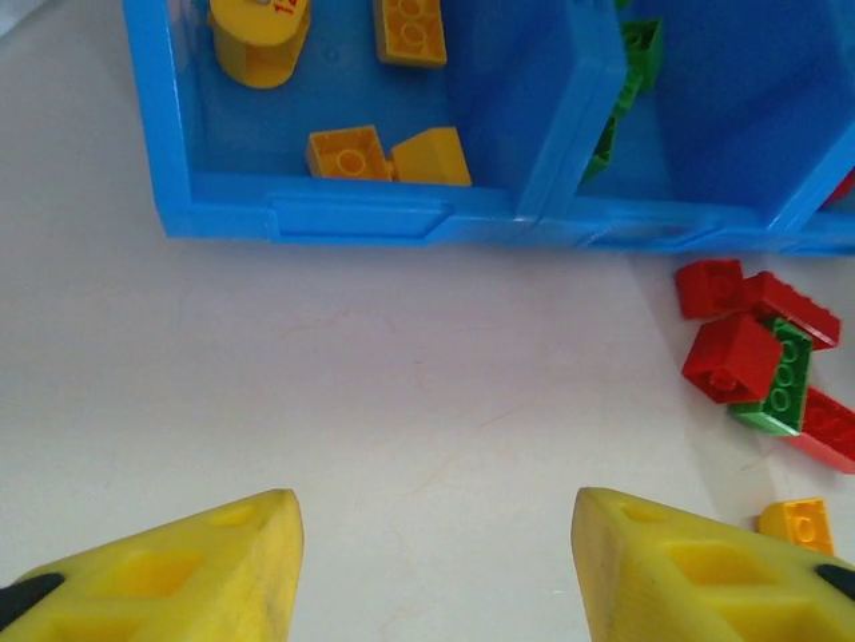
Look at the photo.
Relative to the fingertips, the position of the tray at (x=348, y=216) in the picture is higher.
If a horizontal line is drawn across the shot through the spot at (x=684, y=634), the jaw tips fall above it.
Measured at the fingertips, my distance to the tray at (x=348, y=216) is 14.6 centimeters.
